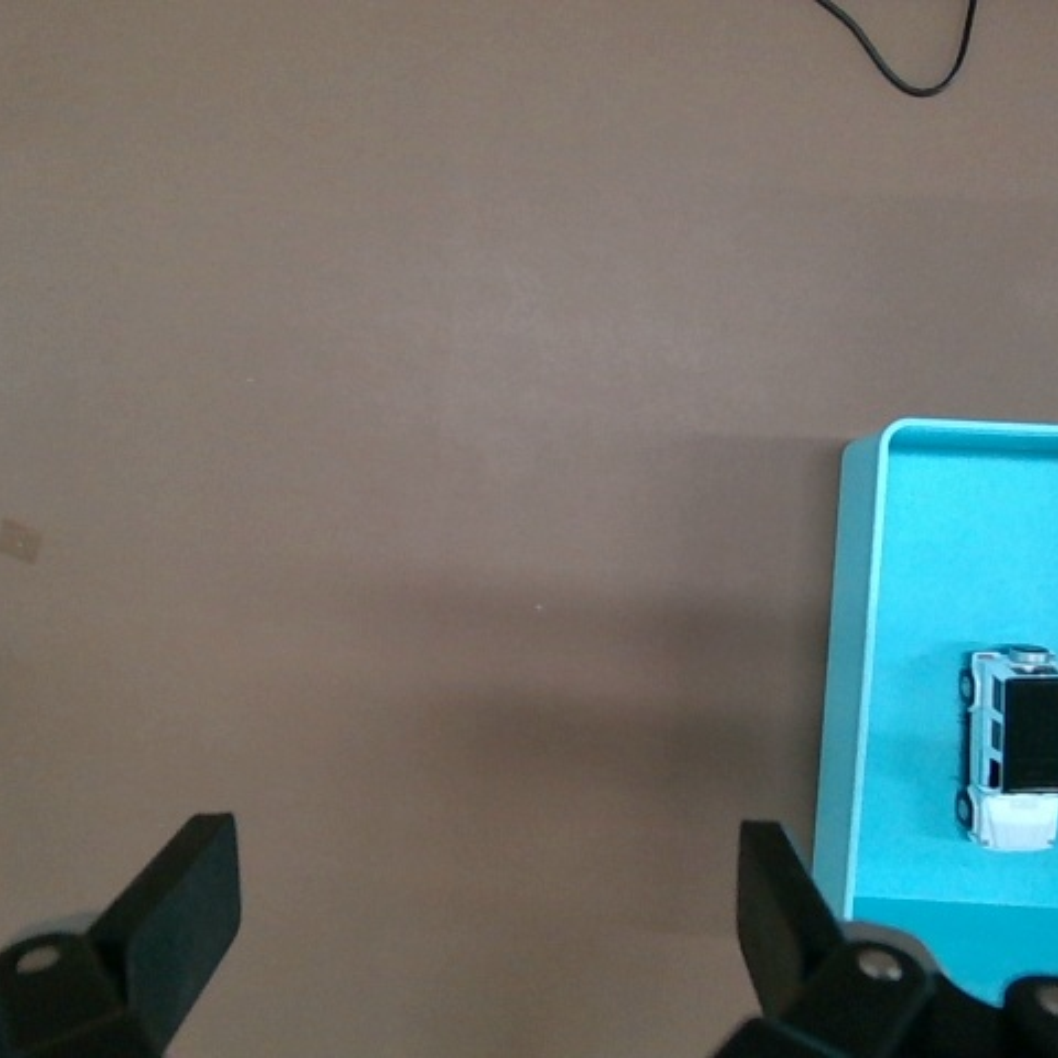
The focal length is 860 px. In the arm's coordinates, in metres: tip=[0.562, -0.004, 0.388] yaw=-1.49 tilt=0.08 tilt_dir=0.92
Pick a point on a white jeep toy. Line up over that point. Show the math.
White jeep toy: at (1019, 693)
Going straight down, the gripper lands at: (567, 587)
Gap right in the image ≈ 0.265 m
Gap up in the image ≈ -0.058 m
Image right, in the arm's axes = (cos(yaw), sin(yaw)) = (cos(-1.49), sin(-1.49)) = (0.081, -0.997)
Image up, in the arm's axes = (-sin(yaw), cos(yaw)) = (0.997, 0.081)
Move = gap right × image right + gap up × image up = 0.265 × (0.081, -0.997) + (-0.058) × (0.997, 0.081) = (-0.036, -0.269) m
Target = tip + move = (0.562, -0.004) + (-0.036, -0.269) = (0.526, -0.273) m
Distance to move = √((-0.036)² + (-0.269)²) = 0.271 m
Lined up already (within 0.02 m)? 0.271 ≥ 0.02, so no
